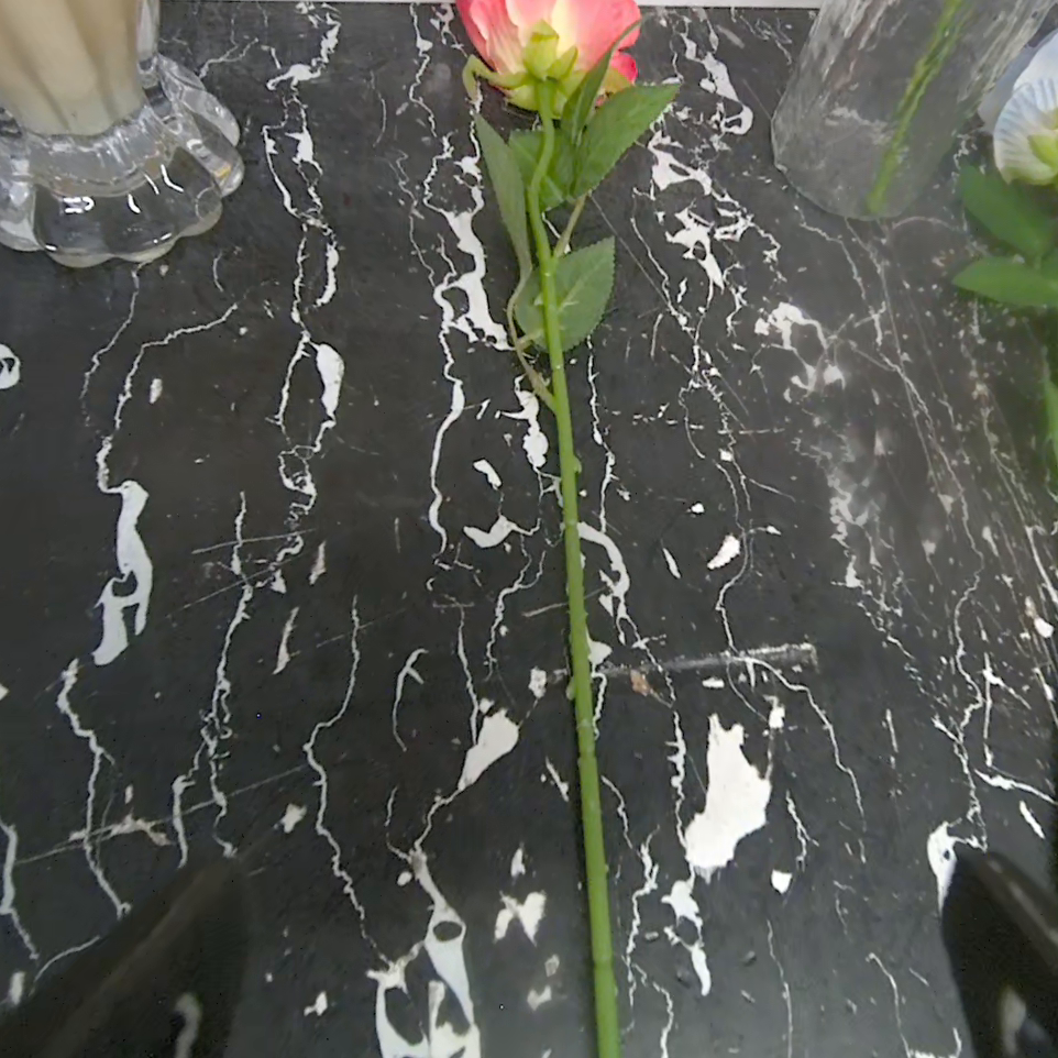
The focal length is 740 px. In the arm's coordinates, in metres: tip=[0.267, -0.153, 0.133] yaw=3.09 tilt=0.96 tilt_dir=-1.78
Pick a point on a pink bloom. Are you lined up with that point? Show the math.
Pink bloom: pixel (550, 7)
Where the gripper would land if it went straight down: (506, 883)
Error right in the picture ≈ -0.003 m
Error up in the picture ≈ 0.286 m
Picture right, in the arm's axes = (cos(yaw), sin(yaw)) = (cos(3.09), sin(3.09)) = (-0.999, 0.052)
Picture up, in the arm's axes = (-sin(yaw), cos(yaw)) = (-0.052, -0.999)
Move = error right * picture right + error up * picture up = -0.003 * (-0.999, 0.052) + 0.286 * (-0.052, -0.999) = (-0.012, -0.286) m
Target = tip + move = (0.267, -0.153) + (-0.012, -0.286) = (0.255, -0.439) m
Distance to move = sqrt((-0.012)^2 + (-0.286)^2) = 0.286 m
Lined up (within 0.02 m)? 0.286 >= 0.02, so no
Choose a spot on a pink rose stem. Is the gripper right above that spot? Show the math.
Pink rose stem: pixel (535, 208)
Where the gripper would land if it went straight down: (506, 883)
Error right in the picture ≈ -0.002 m
Error up in the picture ≈ 0.218 m
Picture right, in the arm's axes = (cos(yaw), sin(yaw)) = (cos(3.09), sin(3.09)) = (-0.999, 0.052)
Picture up, in the arm's axes = (-sin(yaw), cos(yaw)) = (-0.052, -0.999)
Move = error right * picture right + error up * picture up = -0.002 * (-0.999, 0.052) + 0.218 * (-0.052, -0.999) = (-0.009, -0.218) m
Target = tip + move = (0.267, -0.153) + (-0.009, -0.218) = (0.258, -0.371) m
Distance to move = sqrt((-0.009)^2 + (-0.218)^2) = 0.218 m
Lined up (within 0.02 m)? 0.218 >= 0.02, so no
